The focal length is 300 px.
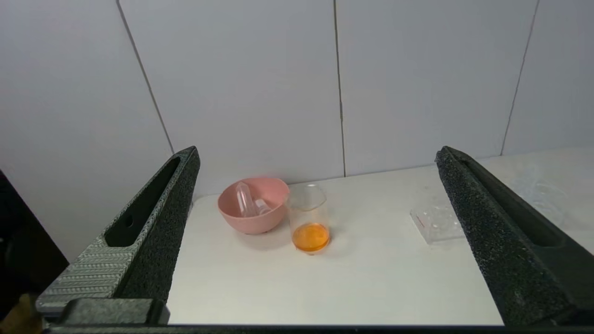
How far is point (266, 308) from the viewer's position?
0.473 meters

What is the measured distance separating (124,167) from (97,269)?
748 millimetres

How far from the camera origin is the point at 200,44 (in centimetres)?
59.3

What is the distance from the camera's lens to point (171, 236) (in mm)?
93

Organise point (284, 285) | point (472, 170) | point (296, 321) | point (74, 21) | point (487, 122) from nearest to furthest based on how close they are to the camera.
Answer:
point (472, 170) < point (296, 321) < point (284, 285) < point (74, 21) < point (487, 122)

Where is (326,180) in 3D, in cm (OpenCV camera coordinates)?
(8.1, 3.9, 75.0)

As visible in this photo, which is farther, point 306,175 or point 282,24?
point 306,175

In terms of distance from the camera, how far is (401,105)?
0.678 metres

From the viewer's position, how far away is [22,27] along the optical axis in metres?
0.561

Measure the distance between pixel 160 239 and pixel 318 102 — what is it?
609 millimetres

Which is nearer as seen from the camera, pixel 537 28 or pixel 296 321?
pixel 296 321

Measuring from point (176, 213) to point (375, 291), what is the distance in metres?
0.446

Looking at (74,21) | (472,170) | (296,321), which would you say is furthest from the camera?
(74,21)

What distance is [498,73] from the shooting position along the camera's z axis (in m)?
0.647

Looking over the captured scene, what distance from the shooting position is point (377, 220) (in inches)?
23.69

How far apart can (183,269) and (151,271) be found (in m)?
0.546

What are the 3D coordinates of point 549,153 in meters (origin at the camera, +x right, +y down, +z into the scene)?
(0.605, -0.027, 0.701)

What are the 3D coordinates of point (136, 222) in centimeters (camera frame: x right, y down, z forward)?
(-4.5, 1.6, 8.4)

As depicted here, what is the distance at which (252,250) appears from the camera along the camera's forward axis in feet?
1.921

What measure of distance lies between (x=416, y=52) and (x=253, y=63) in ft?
1.113

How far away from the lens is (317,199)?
59.3 cm

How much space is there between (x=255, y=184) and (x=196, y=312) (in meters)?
0.288

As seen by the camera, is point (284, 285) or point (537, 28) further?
point (537, 28)
